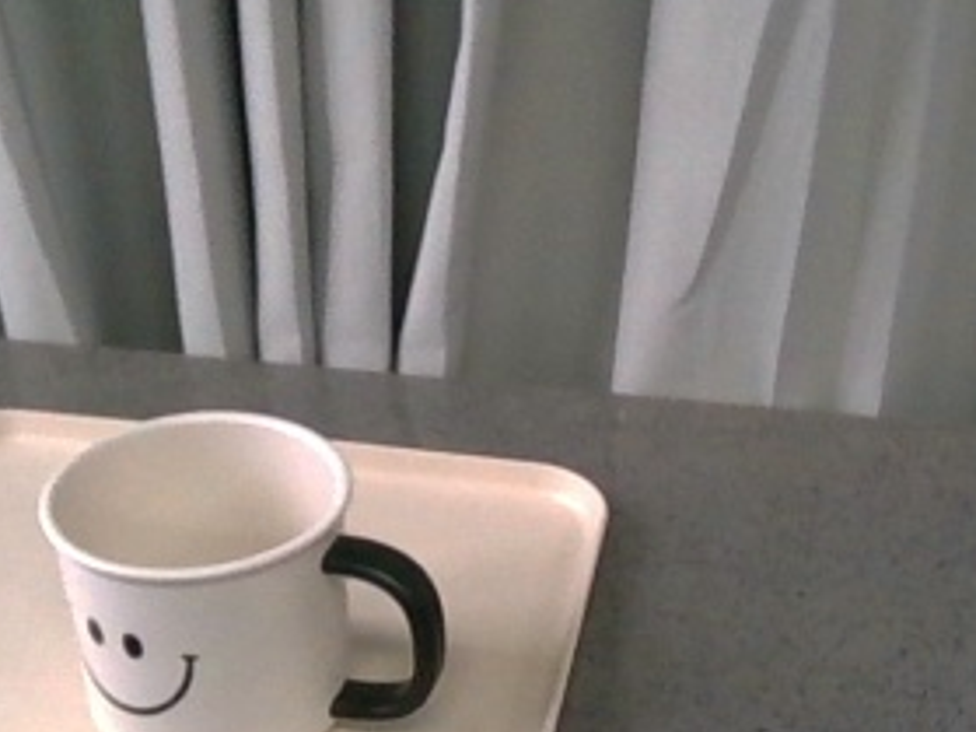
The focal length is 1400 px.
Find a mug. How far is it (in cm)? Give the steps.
Pixel: (169, 642)
Edge pixels: (76, 630), (391, 546)
Apparent size = sqrt((391 - 76)^2 + (630 - 546)^2) = 326 px
Real size ≈ 9.6 cm
Depth = focal length * real size / apparent size = 1400 * 9.6 / 326 = 41.2 cm
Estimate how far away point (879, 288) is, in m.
0.613
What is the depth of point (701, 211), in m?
0.595
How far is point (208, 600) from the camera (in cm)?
39.6
